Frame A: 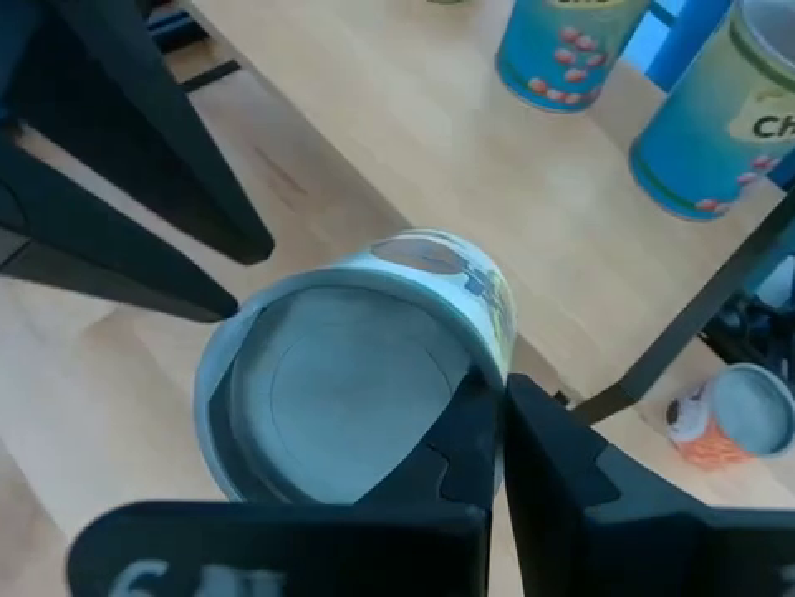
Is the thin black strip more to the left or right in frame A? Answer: left
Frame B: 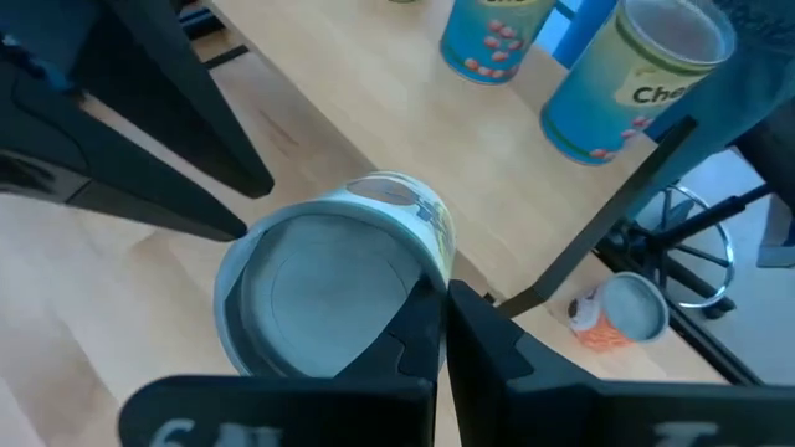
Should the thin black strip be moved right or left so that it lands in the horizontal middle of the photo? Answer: right
